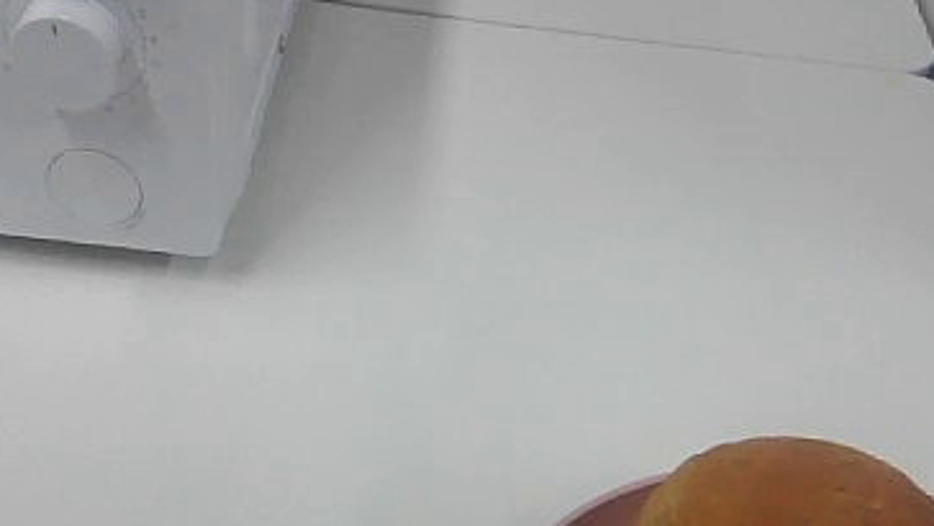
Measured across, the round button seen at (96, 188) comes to 35 millimetres.
